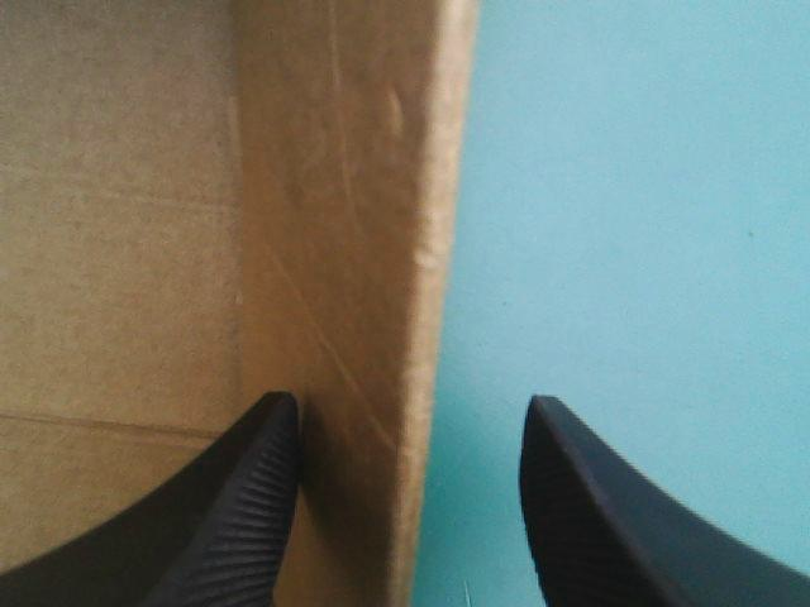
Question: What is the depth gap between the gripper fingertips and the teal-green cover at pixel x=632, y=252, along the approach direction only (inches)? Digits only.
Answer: 4.3

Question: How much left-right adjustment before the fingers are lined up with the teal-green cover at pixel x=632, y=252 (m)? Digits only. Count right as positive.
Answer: 0.080

